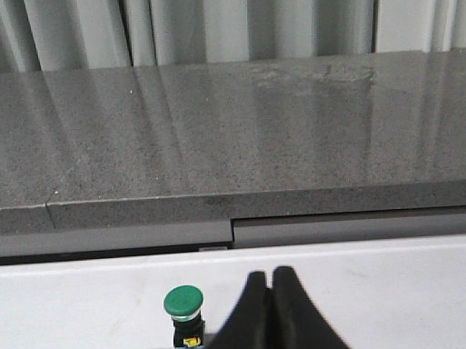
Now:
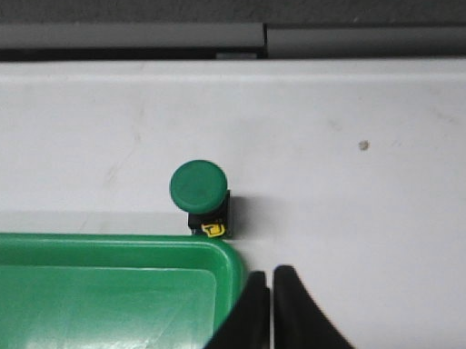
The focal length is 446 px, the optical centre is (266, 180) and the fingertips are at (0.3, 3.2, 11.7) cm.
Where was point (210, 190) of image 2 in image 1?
[191, 300]
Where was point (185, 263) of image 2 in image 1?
out of view
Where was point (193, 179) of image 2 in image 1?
[180, 295]
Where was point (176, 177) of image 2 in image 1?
[169, 295]
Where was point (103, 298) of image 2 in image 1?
out of view
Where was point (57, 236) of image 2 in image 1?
out of view
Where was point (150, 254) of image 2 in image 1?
out of view
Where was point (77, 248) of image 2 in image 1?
out of view
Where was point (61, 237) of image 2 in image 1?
out of view
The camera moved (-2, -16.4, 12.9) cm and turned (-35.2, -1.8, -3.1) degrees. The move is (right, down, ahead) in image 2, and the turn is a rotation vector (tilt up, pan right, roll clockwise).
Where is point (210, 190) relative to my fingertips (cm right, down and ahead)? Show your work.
Same point in image 1: (191, 300)
Lens distortion: small
Corrected for the turn = (191, 300) rotated by (35.2, 1.8, 3.1) degrees = (205, 13)
Disparity in y = 13 - 190 = -177 px
Pixels from centre = 13 - 180 = -167 px
Depth = (focal length · move down - pixels from centre · move ahead) / disparity = (446 · (-16.4) - (-167) · 12.9) / (-177) = (-7314.4 - (-2154.3)) / (-177) = -5160.1 / (-177) = 29.2 cm
Right of the camera = (x - centre x) · depth / focal length = (210 - 266) · 29.2 / 446 = -3.7 cm
Down from the camera = (y - centre y) · depth / focal length = (190 - 180) · 29.2 / 446 = 0.7 cm
Offset = (right, down, depth) - fingertips = (-3.7, 0.7, 29.2) - (0.3, 3.2, 11.7) = (-4.0, -2.5, 17.5) cm
Between the fingers? no
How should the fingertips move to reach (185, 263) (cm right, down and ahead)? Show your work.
Same point in image 1: out of view, so can't triangulate
Estimated depth ≈ 34.2 cm
Right of the camera = (x - centre x) · depth / focal length = (185 - 266) · 34.2 / 446 = -6.2 cm
Down from the camera = (y - centre y) · depth / focal length = (263 - 180) · 34.2 / 446 = 6.4 cm
Offset = (right, down, depth) - fingertips = (-6.2, 6.4, 34.2) - (0.3, 3.2, 11.7) = (-6.5, 3.2, 22.5) cm
Between the fingers? no
